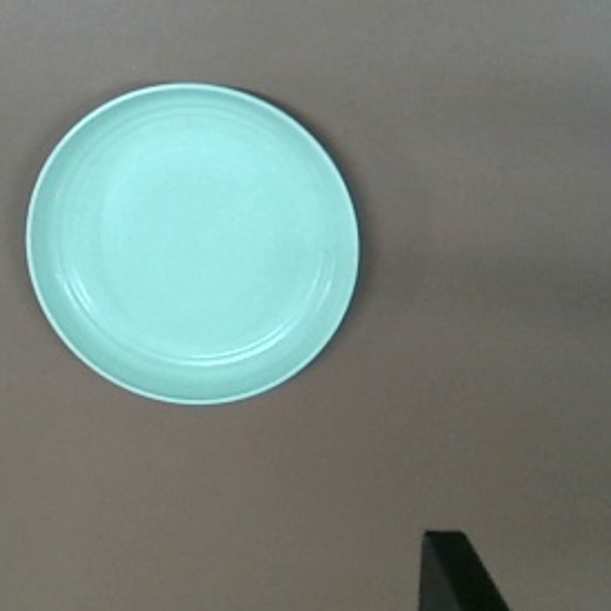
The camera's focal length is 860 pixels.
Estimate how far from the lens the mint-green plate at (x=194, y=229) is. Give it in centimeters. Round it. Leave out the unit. 53
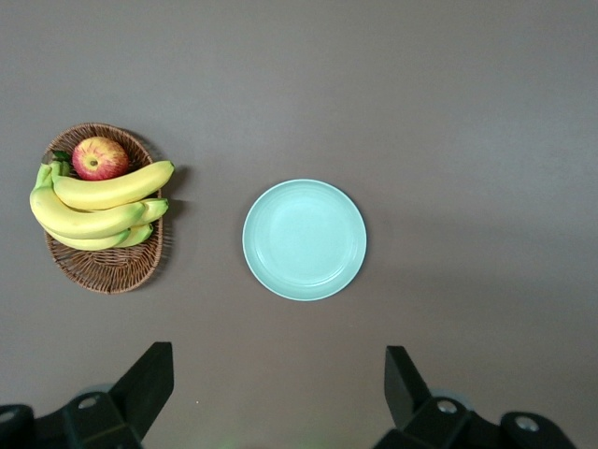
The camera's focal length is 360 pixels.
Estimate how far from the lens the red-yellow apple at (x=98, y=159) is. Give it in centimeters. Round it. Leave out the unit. 53
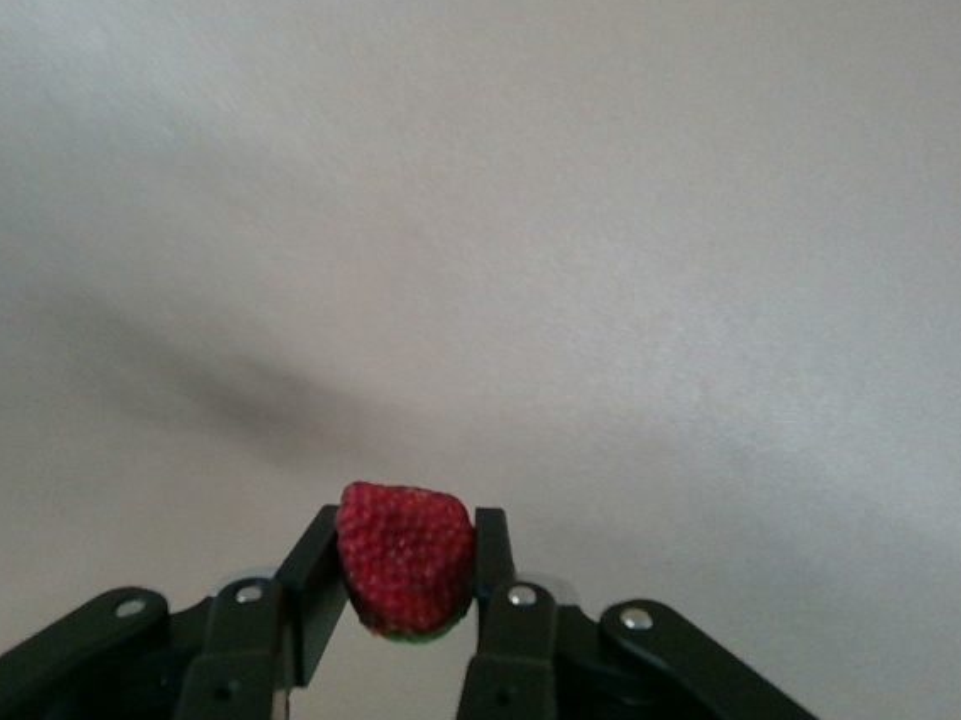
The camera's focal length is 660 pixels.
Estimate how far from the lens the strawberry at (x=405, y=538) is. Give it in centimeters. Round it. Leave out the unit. 13
